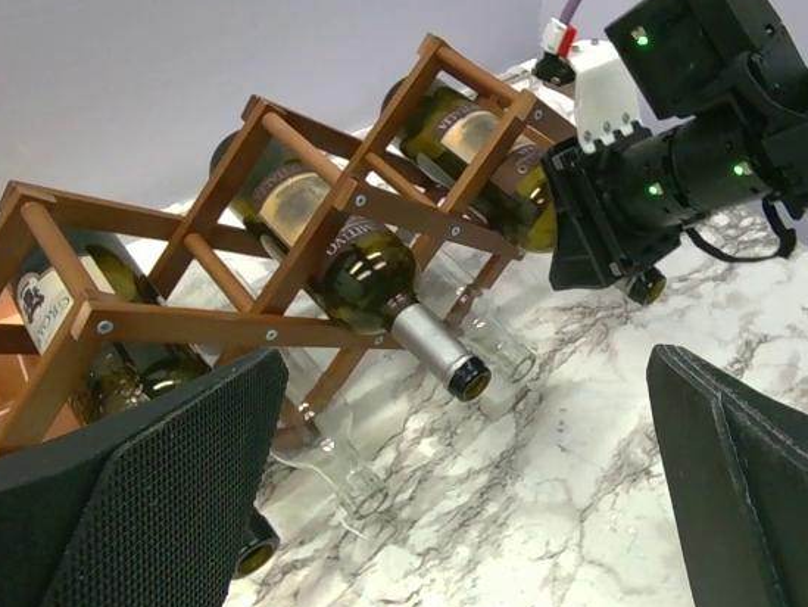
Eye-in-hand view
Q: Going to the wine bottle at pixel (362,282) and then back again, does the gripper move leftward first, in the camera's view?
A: yes
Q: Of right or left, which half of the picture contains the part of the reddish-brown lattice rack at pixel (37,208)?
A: left
